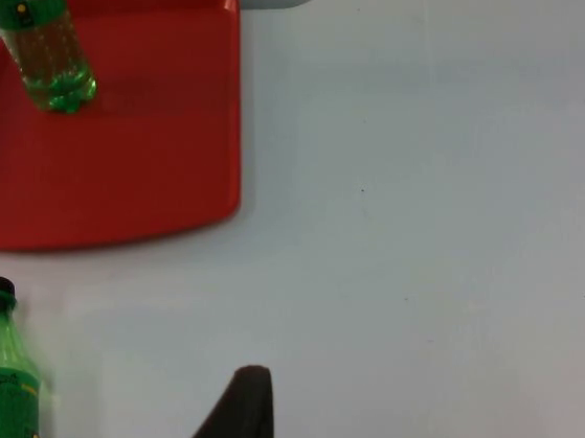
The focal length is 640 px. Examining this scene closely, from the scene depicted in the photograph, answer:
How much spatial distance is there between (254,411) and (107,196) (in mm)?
475

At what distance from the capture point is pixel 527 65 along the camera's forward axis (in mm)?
623

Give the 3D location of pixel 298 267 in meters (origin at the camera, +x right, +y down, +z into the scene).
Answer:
(0.005, 0.037, 0.483)

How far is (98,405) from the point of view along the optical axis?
420mm

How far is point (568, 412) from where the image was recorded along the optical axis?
39.3cm

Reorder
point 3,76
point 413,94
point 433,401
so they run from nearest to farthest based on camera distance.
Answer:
point 433,401
point 413,94
point 3,76

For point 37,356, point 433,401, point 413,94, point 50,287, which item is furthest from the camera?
point 413,94

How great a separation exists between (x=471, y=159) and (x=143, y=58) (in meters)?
0.351

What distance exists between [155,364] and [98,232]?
12.4 centimetres

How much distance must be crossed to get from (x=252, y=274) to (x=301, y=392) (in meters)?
0.104

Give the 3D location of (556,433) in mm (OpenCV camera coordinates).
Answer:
(160, 130, 385)

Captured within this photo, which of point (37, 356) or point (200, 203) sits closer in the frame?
point (37, 356)

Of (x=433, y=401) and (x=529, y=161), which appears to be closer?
(x=433, y=401)

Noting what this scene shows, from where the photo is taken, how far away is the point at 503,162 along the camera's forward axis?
540 millimetres

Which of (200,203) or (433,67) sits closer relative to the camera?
(200,203)

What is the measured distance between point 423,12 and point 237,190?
0.322 meters

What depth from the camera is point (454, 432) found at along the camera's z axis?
390 mm

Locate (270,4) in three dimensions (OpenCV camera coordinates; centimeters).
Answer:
(-2.5, -24.9, 75.0)

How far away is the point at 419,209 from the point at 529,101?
0.558ft

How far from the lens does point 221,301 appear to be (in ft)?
1.532

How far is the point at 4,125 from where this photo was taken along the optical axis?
0.613m

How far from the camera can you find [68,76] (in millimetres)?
595

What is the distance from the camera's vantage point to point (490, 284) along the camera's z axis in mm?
459
